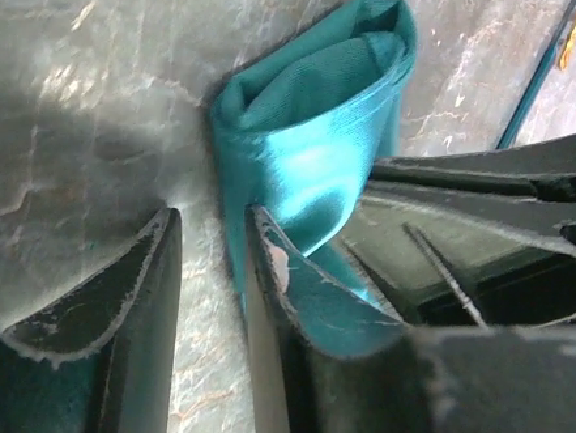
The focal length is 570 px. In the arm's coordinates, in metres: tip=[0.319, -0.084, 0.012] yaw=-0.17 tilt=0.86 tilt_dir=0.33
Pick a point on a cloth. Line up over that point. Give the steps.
Cloth: at (304, 111)
Where the gripper would land: (186, 205)
Error right in the picture: about 0.027 m
Error up in the picture: about 0.025 m
Picture right, in the arm's axes = (cos(yaw), sin(yaw)) = (cos(-0.17), sin(-0.17)) = (0.986, -0.169)
Picture up, in the arm's axes = (-sin(yaw), cos(yaw)) = (0.169, 0.986)
Move = error right * picture right + error up * picture up = 0.027 * (0.986, -0.169) + 0.025 * (0.169, 0.986) = (0.031, 0.020) m
Target = tip + move = (0.319, -0.084) + (0.031, 0.020) = (0.350, -0.064) m
Distance to move = sqrt(0.031^2 + 0.020^2) = 0.037 m
Lined up already (within 0.02 m)? 0.037 >= 0.02, so no
